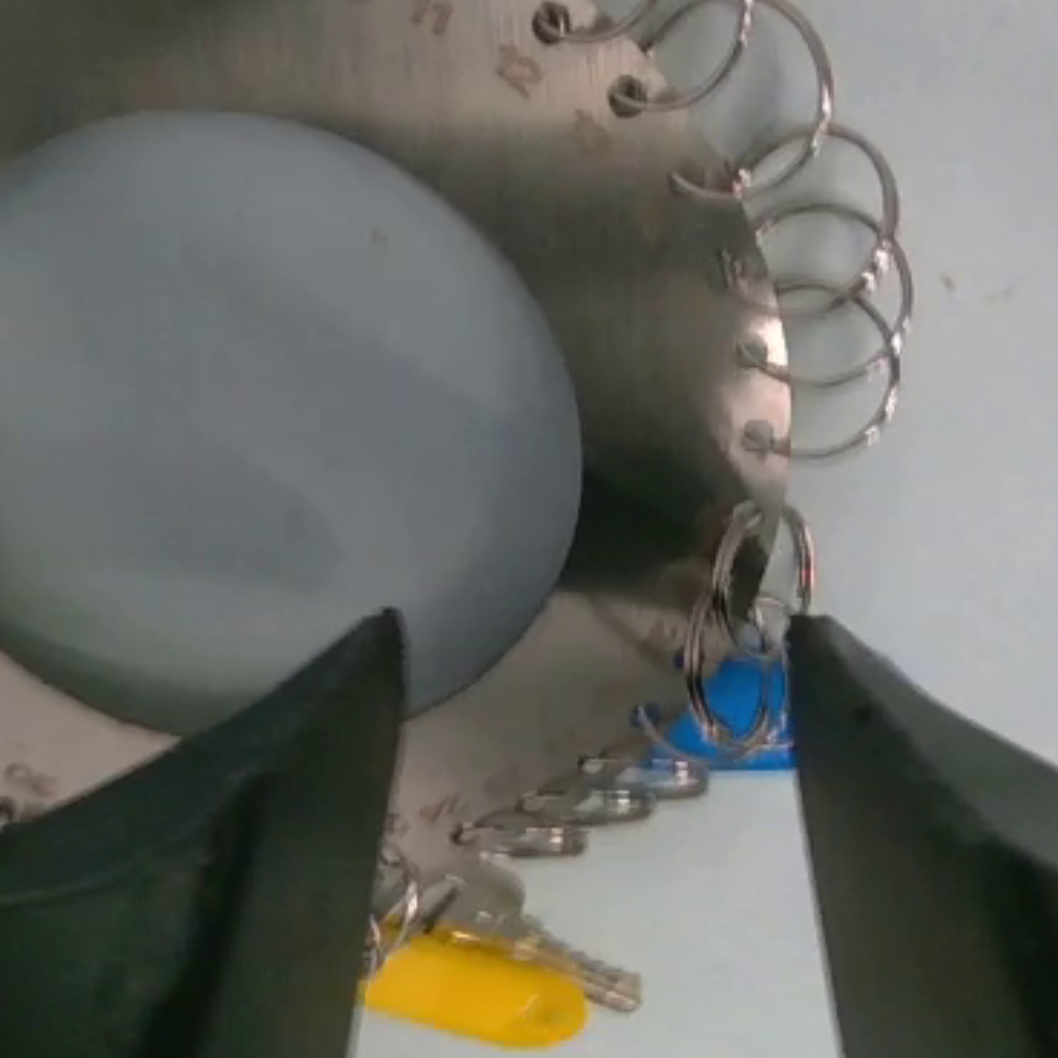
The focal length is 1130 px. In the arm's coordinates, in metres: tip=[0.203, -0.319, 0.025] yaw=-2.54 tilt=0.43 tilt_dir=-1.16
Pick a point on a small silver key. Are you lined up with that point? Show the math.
Small silver key: at (484, 909)
Where the gripper would land: (586, 606)
Offset right in the picture ≈ -0.019 m
Offset up in the picture ≈ -0.066 m
Picture right, in the arm's axes = (cos(yaw), sin(yaw)) = (cos(-2.54), sin(-2.54)) = (-0.824, -0.566)
Picture up, in the arm's axes = (-sin(yaw), cos(yaw)) = (0.566, -0.824)
Move = offset right * picture right + offset up * picture up = -0.019 * (-0.824, -0.566) + (-0.066) * (0.566, -0.824) = (-0.022, 0.065) m
Target = tip + move = (0.203, -0.319) + (-0.022, 0.065) = (0.181, -0.254) m
Distance to move = sqrt((-0.022)^2 + 0.065^2) = 0.069 m
Lined up (within 0.02 m)? 0.069 >= 0.02, so no
